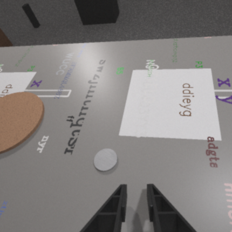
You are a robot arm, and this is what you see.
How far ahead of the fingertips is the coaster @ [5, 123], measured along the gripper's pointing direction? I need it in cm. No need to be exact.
about 7cm
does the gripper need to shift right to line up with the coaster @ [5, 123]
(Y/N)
N
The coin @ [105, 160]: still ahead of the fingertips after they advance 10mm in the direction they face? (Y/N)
Y
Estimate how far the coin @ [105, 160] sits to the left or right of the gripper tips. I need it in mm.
31mm to the left
